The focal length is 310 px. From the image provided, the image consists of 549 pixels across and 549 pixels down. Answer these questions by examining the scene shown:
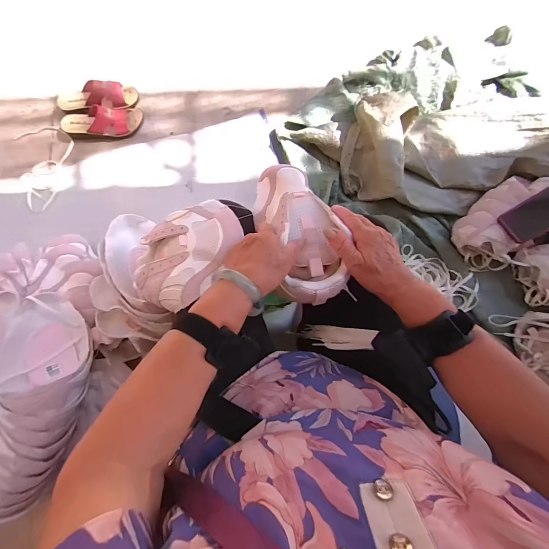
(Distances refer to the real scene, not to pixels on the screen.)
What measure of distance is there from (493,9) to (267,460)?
1.425m

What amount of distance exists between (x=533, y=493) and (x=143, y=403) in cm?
28.5

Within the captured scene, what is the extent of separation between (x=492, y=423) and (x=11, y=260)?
2.894ft

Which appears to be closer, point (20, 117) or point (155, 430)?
point (155, 430)

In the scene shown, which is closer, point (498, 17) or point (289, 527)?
point (289, 527)

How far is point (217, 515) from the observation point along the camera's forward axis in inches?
8.30

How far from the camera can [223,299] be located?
304mm

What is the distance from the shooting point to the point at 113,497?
0.213m

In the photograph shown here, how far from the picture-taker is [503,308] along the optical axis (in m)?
0.869

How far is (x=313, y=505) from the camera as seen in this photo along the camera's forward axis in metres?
0.213

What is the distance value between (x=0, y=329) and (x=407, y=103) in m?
1.068

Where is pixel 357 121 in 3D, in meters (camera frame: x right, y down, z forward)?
(0.232, -0.436, 0.873)

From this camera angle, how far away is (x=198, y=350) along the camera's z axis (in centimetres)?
28.2

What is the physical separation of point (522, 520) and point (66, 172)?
3.513 feet

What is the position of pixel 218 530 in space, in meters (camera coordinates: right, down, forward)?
(-0.036, 0.159, 0.200)

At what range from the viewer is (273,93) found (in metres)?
0.917

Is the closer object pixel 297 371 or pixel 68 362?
pixel 297 371

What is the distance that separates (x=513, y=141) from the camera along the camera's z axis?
3.038 feet

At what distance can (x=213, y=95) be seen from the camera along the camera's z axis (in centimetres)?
92.9

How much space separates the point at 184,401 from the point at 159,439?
0.033 m

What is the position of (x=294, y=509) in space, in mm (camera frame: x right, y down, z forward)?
(11, 148, 206)

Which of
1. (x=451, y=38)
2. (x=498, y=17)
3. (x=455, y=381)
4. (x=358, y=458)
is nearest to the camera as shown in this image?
(x=358, y=458)

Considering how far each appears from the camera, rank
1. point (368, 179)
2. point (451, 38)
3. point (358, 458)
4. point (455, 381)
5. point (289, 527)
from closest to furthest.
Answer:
point (289, 527)
point (358, 458)
point (455, 381)
point (368, 179)
point (451, 38)
